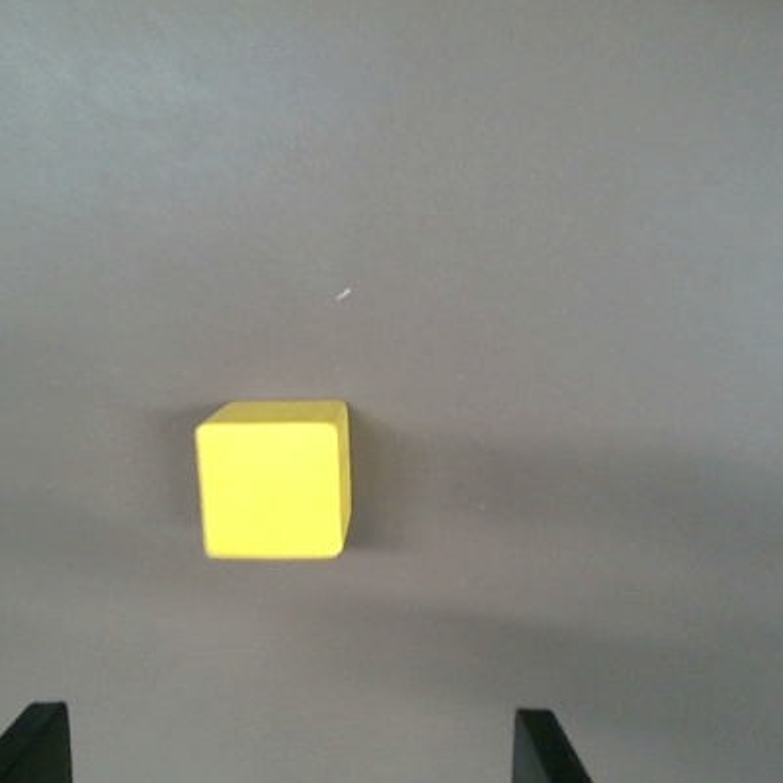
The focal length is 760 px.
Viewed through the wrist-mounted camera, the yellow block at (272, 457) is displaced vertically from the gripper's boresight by 0.046 metres up.
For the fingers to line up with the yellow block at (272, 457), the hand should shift 0.014 metres left.
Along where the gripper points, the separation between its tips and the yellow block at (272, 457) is 0.101 metres.
